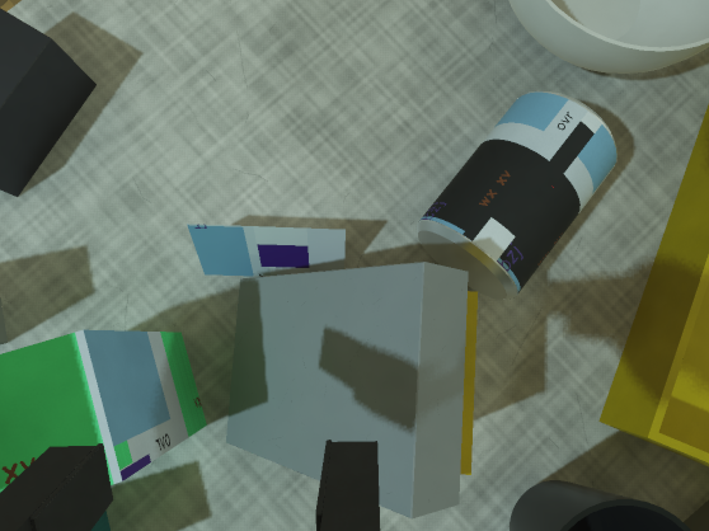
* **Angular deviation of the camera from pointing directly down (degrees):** 8
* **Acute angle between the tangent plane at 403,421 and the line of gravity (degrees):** 40
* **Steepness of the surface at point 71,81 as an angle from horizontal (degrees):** 90
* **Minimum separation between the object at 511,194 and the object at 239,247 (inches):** 1.7
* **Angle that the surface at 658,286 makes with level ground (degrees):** 90
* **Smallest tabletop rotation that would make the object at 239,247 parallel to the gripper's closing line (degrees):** 2
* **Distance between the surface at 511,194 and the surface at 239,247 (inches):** 6.5
